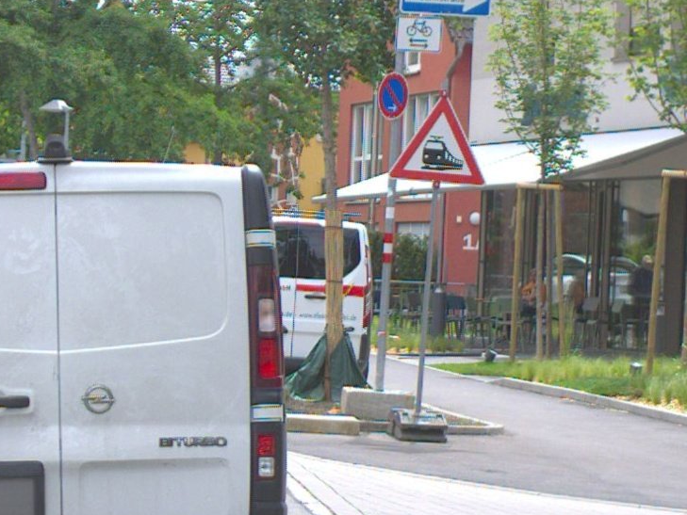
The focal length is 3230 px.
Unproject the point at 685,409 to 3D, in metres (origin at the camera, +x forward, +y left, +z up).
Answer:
(32.60, -3.42, -1.51)

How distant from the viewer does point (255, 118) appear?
76.7m

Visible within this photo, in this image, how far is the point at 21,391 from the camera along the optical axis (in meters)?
12.5

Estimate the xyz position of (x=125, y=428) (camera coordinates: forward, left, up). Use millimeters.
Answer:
(12442, 841, -659)

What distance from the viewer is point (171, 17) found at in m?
76.3

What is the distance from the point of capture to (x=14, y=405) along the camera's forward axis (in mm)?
12418

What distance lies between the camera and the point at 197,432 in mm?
12524

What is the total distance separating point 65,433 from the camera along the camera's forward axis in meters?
12.5

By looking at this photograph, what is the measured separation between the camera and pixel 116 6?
254 feet

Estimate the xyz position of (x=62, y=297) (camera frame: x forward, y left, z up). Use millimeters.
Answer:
(12477, 1088, -152)

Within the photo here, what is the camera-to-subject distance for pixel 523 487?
23981 mm

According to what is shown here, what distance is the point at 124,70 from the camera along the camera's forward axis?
68325mm
